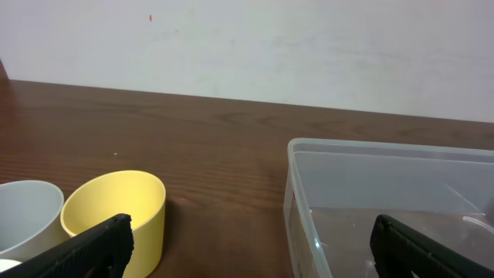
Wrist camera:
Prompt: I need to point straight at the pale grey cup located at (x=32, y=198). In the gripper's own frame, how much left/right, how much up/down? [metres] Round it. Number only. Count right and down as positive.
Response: [-0.19, 0.07]

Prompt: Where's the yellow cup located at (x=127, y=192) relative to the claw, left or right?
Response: left

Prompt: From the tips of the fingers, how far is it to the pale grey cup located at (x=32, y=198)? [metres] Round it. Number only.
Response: 0.22

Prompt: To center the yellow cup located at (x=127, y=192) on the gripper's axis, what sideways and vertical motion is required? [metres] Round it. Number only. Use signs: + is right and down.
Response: [-0.12, 0.08]

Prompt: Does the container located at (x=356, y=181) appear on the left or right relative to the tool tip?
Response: right

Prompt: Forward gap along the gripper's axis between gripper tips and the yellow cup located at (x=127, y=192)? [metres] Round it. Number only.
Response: 0.12

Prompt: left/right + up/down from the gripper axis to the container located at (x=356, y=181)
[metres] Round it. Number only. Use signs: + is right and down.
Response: [0.13, 0.11]

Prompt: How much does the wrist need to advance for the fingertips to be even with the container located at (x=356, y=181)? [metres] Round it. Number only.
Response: 0.19

